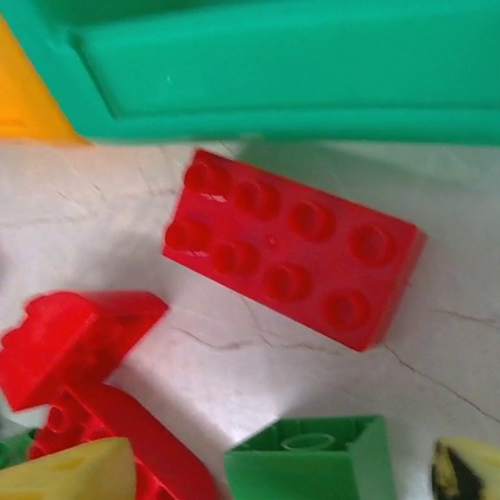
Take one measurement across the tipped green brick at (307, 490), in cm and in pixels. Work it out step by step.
Physical size ≈ 4.2 cm
Edges: (230, 493), (394, 487)
Size in the image = sqrt((394 - 230)^2 + (493 - 487)^2) = 164 px
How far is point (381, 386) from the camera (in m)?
0.124
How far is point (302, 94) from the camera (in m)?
0.093
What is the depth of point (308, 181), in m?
0.133
